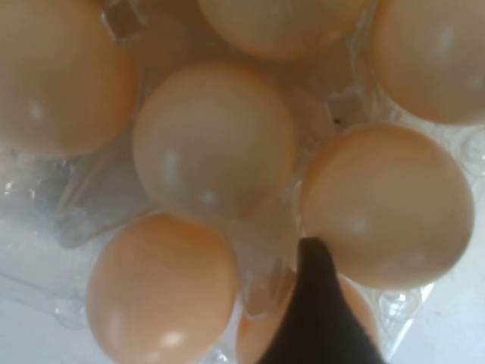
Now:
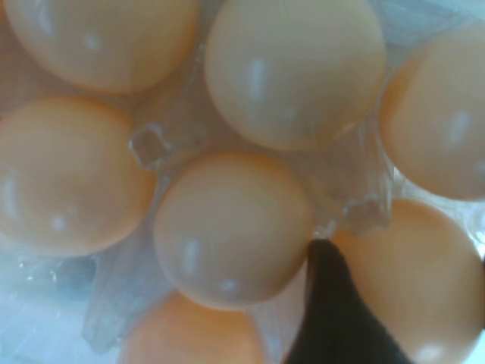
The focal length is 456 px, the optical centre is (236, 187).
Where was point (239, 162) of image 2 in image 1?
[223, 65]
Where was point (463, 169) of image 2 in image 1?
[453, 70]
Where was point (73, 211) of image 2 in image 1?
[47, 104]
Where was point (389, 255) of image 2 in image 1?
[373, 164]
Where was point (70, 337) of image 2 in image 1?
[54, 265]
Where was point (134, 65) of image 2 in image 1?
out of view
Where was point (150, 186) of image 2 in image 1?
[130, 90]
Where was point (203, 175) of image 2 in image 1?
[185, 77]
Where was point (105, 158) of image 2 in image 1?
[82, 51]
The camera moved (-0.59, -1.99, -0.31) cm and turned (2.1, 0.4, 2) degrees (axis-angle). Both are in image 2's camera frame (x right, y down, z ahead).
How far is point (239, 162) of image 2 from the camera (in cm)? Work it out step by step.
In image 1: (223, 65)
Lens distortion: small
With the camera's turn undone = (223, 65) rotated by (-2.1, -0.4, -2) degrees = (216, 83)
Disparity in y = 83 - 162 = -79 px
Pixels from centre = 83 - 187 = -104 px
Depth = (focal length * move down - pixels from centre * move ahead) / disparity = (456 * (-1.99) - (-104) * (-0.31)) / (-79) = (-907.44 - 32.24) / (-79) = -939.68 / (-79) = 11.9 cm
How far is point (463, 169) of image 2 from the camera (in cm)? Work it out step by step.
In image 1: (453, 70)
Lens distortion: small
With the camera's turn undone = (453, 70) rotated by (-2.1, -0.4, -2) degrees = (443, 81)
Disparity in y = 81 - 169 = -88 px
Pixels from centre = 81 - 187 = -106 px
Depth = (focal length * move down - pixels from centre * move ahead) / disparity = (456 * (-1.99) - (-106) * (-0.31)) / (-88) = (-907.44 - 32.86) / (-88) = -940.3 / (-88) = 10.7 cm
